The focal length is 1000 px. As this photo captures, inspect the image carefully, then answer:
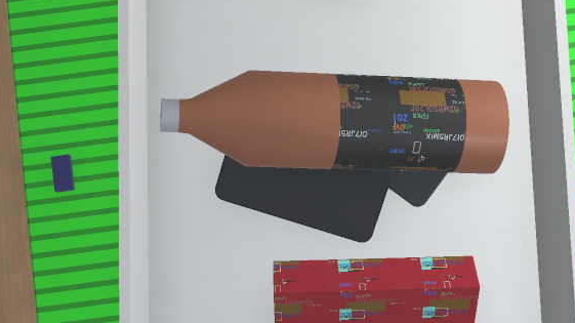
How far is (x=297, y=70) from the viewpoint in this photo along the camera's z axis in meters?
1.004

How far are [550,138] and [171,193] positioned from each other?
1.203ft

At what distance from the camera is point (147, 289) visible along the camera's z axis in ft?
3.157

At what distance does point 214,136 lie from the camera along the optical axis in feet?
2.903

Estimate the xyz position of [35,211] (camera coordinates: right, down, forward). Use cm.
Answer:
(-25.0, 5.0, 98.7)

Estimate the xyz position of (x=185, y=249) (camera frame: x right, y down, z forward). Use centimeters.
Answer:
(-10.1, 8.7, 97.9)

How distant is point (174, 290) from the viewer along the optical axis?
0.973 metres

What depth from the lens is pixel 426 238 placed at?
98.1cm

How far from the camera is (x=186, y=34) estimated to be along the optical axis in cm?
100.9

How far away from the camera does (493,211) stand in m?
0.984

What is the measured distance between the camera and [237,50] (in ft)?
3.304

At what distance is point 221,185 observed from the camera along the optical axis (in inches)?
38.09

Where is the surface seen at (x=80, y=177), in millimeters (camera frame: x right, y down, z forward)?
(-207, 16, 992)
